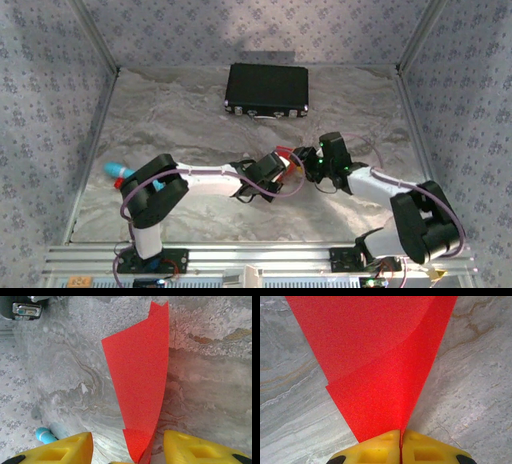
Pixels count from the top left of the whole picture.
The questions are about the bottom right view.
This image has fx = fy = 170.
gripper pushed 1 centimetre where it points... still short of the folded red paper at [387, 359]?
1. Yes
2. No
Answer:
1. Yes
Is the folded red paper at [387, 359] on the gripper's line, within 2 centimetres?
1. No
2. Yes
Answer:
1. No
